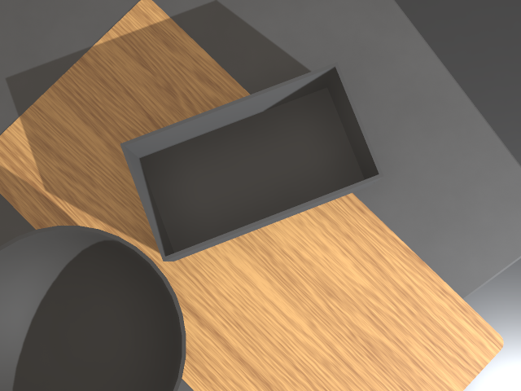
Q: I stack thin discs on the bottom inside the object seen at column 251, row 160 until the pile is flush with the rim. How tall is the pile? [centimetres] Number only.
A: 6.1
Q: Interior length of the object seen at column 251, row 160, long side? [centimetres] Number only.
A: 17.9
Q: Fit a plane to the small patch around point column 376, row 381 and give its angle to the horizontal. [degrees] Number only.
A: 0
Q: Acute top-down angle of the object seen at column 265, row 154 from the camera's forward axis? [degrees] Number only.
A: 69
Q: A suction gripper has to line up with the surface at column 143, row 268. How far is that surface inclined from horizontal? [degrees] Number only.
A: 64
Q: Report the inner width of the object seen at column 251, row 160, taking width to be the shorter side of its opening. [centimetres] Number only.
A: 9.3
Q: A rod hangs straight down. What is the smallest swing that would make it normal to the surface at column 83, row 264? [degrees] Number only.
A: 44
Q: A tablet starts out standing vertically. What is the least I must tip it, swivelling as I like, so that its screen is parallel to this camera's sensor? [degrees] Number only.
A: 84
